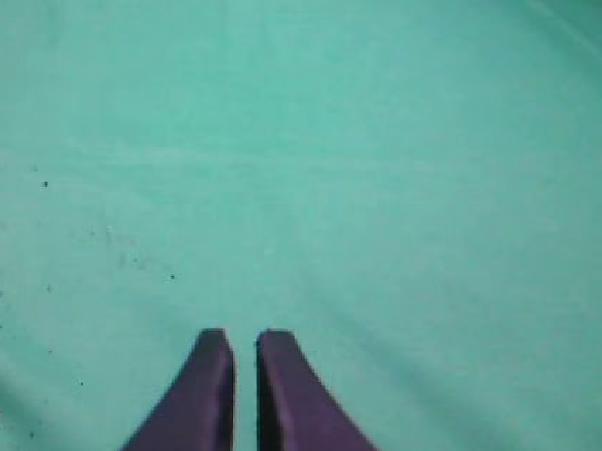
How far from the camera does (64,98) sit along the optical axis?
16.77 inches

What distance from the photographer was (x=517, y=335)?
0.295m

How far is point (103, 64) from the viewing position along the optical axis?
0.459m

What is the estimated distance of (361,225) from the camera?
13.48 inches

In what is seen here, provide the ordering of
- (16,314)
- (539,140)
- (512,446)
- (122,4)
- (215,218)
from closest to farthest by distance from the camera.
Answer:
1. (512,446)
2. (16,314)
3. (215,218)
4. (539,140)
5. (122,4)

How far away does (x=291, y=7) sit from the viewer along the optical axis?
20.85 inches

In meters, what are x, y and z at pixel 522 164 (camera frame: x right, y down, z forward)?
(0.118, -0.033, 0.384)

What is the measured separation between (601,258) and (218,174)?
0.620 feet

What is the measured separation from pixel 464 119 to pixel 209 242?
7.06 inches

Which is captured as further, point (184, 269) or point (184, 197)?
point (184, 197)

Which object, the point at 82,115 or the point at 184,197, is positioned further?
the point at 82,115

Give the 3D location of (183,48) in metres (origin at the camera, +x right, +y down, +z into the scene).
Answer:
(-0.083, -0.125, 0.478)

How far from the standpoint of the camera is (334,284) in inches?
12.29

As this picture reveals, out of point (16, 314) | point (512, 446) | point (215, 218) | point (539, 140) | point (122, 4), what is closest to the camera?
point (512, 446)

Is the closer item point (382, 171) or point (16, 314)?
point (16, 314)

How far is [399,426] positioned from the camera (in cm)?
26.1

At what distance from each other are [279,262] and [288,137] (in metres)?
0.102

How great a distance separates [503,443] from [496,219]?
12.3 cm

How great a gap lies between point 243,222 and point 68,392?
11.7 centimetres

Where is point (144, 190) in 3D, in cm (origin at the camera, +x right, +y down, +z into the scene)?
(-8.2, -1.8, 35.8)

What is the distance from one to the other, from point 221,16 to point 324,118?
6.29 inches

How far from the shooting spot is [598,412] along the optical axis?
270 mm

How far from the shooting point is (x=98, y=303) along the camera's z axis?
29.9 centimetres
